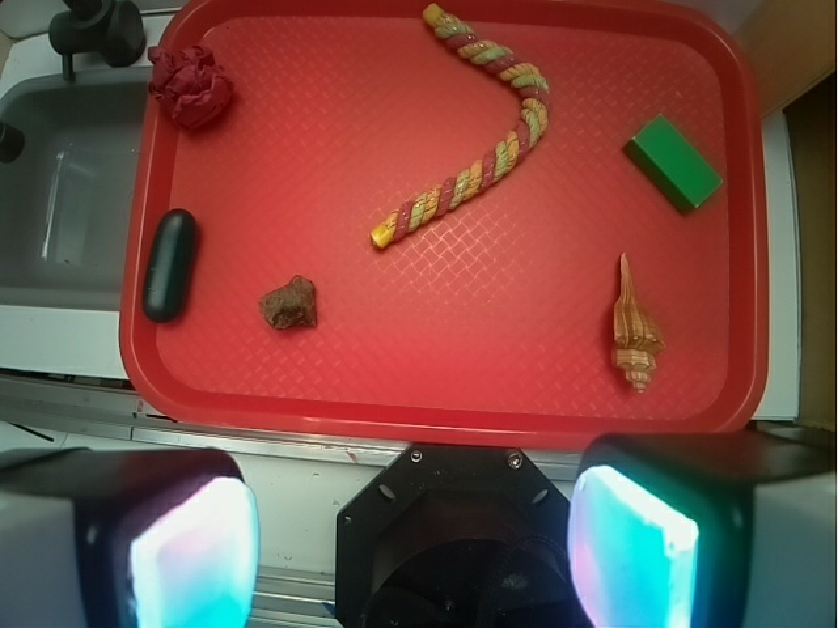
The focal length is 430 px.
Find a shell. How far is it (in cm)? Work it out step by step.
Position in the image: (633, 326)
Opposite edges: (613, 322), (653, 323)
Size in the image = sqrt((653 - 613)^2 + (323 - 322)^2) = 40 px
Actual size: about 2.5 cm
Depth = focal length * actual size / size in the image = 430 * 2.5 / 40 = 26.9 cm
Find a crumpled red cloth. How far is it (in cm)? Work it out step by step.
Position in the image: (190, 84)
Opposite edges: (149, 89), (232, 86)
Size in the image = sqrt((232 - 149)^2 + (89 - 86)^2) = 83 px
Actual size: about 5.1 cm
Depth = focal length * actual size / size in the image = 430 * 5.1 / 83 = 26.4 cm
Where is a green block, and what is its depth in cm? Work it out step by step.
Position in the image: (672, 162)
Opposite edges: (642, 130), (706, 200)
Size in the image = sqrt((706 - 642)^2 + (200 - 130)^2) = 95 px
Actual size: about 6.2 cm
Depth = focal length * actual size / size in the image = 430 * 6.2 / 95 = 28.1 cm
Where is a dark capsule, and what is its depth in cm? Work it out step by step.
Position in the image: (170, 264)
Opposite edges: (159, 322), (182, 211)
Size in the image = sqrt((182 - 159)^2 + (322 - 211)^2) = 113 px
Actual size: about 7.1 cm
Depth = focal length * actual size / size in the image = 430 * 7.1 / 113 = 27.0 cm
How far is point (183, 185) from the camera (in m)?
0.283
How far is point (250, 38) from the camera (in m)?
0.291
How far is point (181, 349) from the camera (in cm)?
27.5
